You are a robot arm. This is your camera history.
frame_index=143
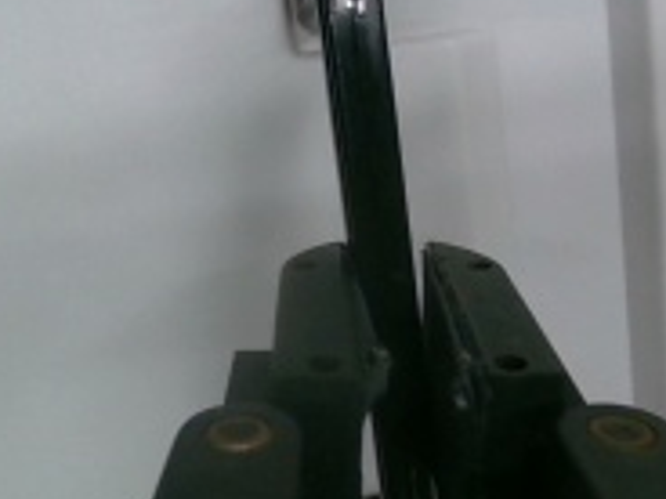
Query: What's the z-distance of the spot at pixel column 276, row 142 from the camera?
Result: 14.3 cm.
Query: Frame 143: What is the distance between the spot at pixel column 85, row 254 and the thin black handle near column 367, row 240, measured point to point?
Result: 7.0 cm.
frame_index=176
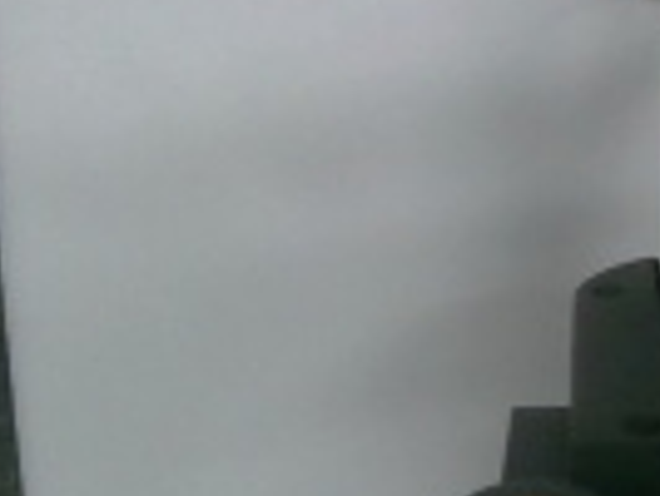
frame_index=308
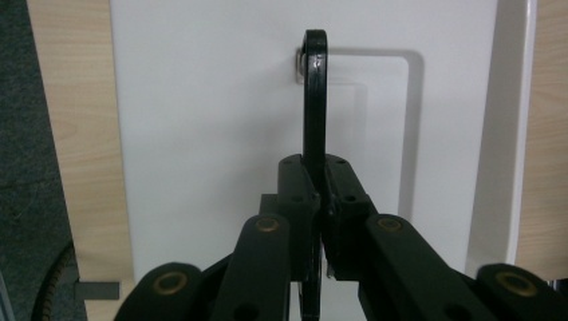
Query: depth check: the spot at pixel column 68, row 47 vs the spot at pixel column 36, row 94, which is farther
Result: The spot at pixel column 36, row 94.
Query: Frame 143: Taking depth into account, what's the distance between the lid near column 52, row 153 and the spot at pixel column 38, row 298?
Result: 2.7 cm.
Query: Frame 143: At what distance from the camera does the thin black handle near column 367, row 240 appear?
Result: 9.5 cm.
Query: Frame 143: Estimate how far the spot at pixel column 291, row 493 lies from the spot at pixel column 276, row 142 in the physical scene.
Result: 8.9 cm.
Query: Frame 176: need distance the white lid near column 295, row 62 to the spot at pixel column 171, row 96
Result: 2.0 cm.
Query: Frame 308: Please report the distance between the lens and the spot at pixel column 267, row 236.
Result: 6.9 cm.
